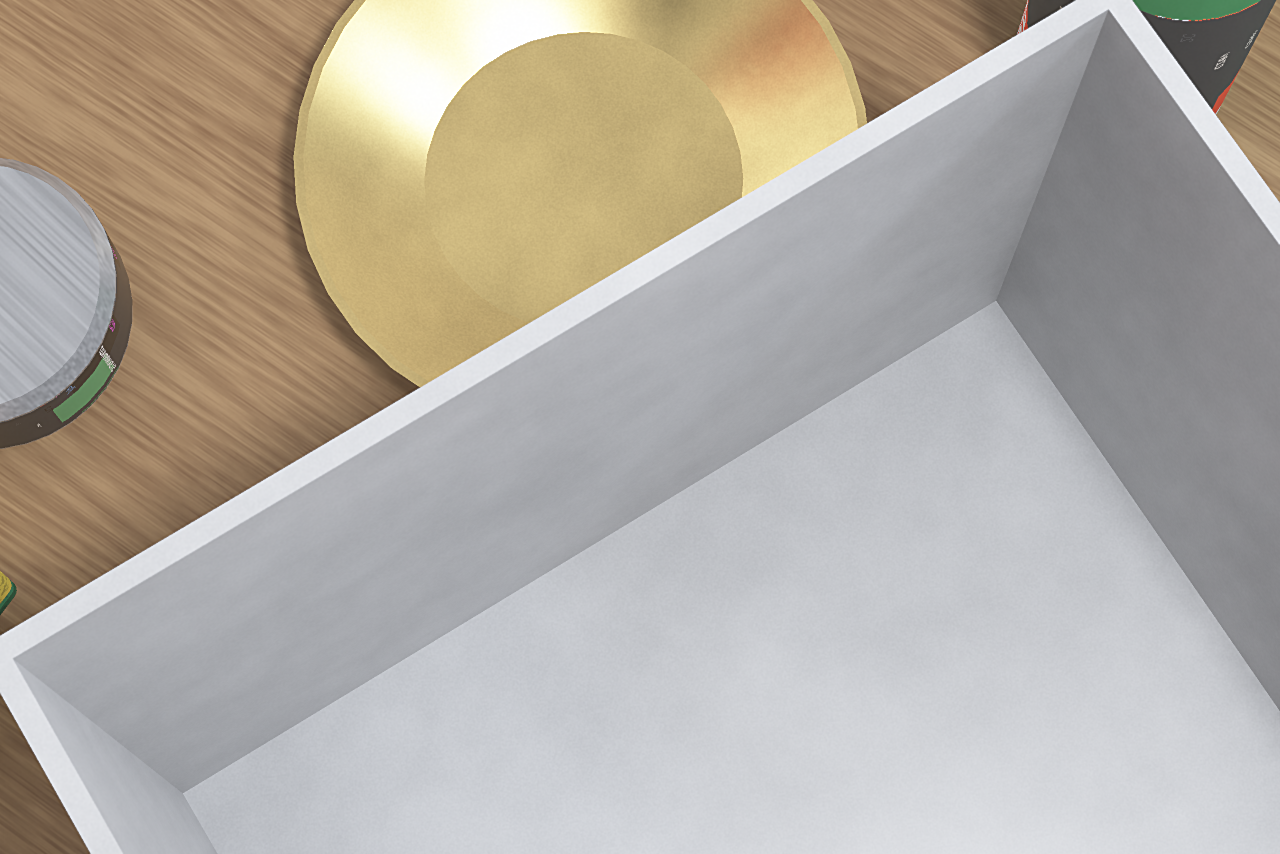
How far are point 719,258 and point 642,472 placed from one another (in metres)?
0.154

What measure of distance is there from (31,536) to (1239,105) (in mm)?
400

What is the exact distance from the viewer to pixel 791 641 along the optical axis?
80.5cm

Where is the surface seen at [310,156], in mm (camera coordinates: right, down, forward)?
(-101, -83, 826)

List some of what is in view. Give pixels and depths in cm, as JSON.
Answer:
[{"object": "plate", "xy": [541, 150], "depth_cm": 84.7}]

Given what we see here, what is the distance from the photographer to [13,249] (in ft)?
2.645

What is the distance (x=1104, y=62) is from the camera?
0.645 m

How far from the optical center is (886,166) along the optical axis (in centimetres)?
63.5

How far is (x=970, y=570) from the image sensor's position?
81.1 cm

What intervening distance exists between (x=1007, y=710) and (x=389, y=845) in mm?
187

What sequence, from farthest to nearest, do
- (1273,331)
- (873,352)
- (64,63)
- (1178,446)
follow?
(64,63) > (873,352) > (1178,446) > (1273,331)

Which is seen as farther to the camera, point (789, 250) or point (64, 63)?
point (64, 63)

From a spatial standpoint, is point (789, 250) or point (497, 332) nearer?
point (789, 250)

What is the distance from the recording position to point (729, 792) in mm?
794

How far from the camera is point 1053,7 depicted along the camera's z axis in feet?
2.525

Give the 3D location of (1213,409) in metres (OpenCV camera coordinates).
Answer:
(0.151, -0.005, 0.708)

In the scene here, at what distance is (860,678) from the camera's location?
802mm

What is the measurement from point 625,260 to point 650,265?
0.229 m
